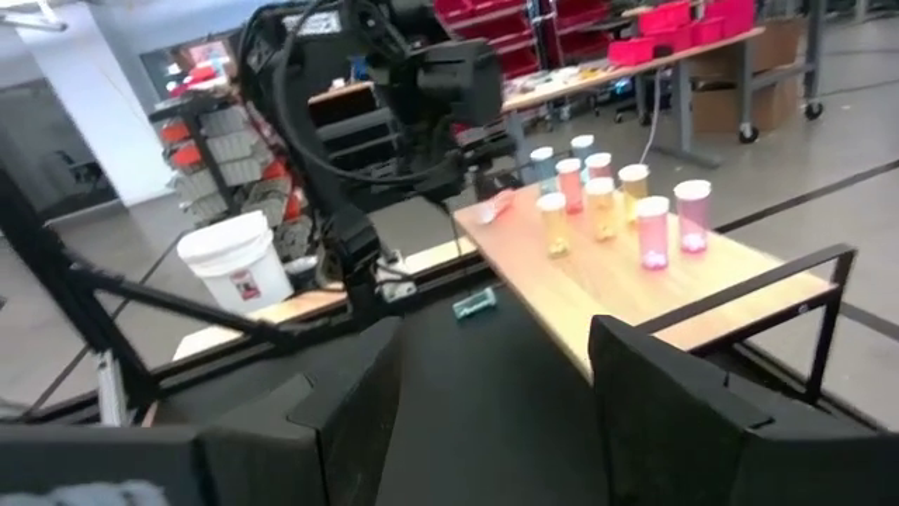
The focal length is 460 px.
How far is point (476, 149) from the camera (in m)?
0.527
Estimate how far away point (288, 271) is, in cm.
267.0
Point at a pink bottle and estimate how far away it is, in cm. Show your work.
Position in the image: (653, 205)
Endpoints: (653, 197), (653, 269)
Span in pixels = 269 - 197 = 72 px
Actual span ~ 6.4 cm
Distance = focal length * actual span / span in pixels = 460 * 6.4 / 72 = 40.9 cm
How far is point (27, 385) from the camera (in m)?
2.565
